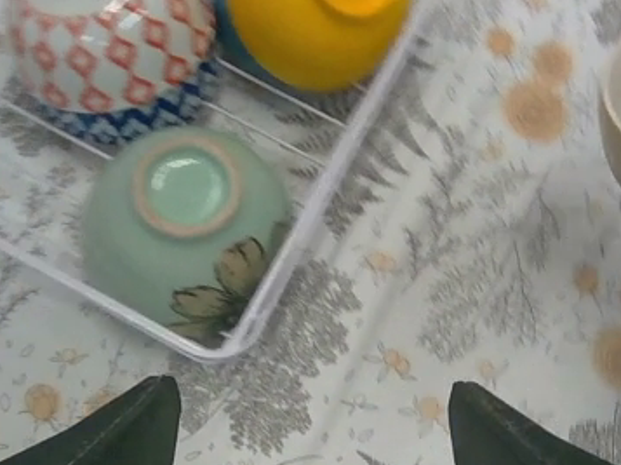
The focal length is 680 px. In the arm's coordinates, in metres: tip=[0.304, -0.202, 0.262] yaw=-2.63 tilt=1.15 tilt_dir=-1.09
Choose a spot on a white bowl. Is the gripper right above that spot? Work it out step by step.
White bowl: pixel (110, 18)
Spot straight below the gripper: (281, 459)
Error right in the picture ≈ -0.093 m
Error up in the picture ≈ 0.210 m
Picture right, in the arm's axes = (cos(yaw), sin(yaw)) = (cos(-2.63), sin(-2.63)) = (-0.872, -0.490)
Picture up, in the arm's axes = (-sin(yaw), cos(yaw)) = (0.490, -0.872)
Move = error right · picture right + error up · picture up = -0.093 · (-0.872, -0.490) + 0.210 · (0.490, -0.872) = (0.184, -0.138) m
Target = tip + move = (0.304, -0.202) + (0.184, -0.138) = (0.488, -0.340) m
Length of the move = √(0.184² + (-0.138)²) = 0.230 m
Lined up (within 0.02 m)? 0.230 ≥ 0.02, so no
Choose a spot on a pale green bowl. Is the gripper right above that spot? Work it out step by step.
Pale green bowl: pixel (186, 211)
Spot straight below the gripper: (281, 459)
Error right in the picture ≈ -0.050 m
Error up in the picture ≈ 0.111 m
Picture right, in the arm's axes = (cos(yaw), sin(yaw)) = (cos(-2.63), sin(-2.63)) = (-0.872, -0.490)
Picture up, in the arm's axes = (-sin(yaw), cos(yaw)) = (0.490, -0.872)
Move = error right · picture right + error up · picture up = -0.050 · (-0.872, -0.490) + 0.111 · (0.490, -0.872) = (0.098, -0.072) m
Target = tip + move = (0.304, -0.202) + (0.098, -0.072) = (0.402, -0.274) m
Length of the move = √(0.098² + (-0.072)²) = 0.122 m
Lined up (within 0.02 m)? 0.122 ≥ 0.02, so no
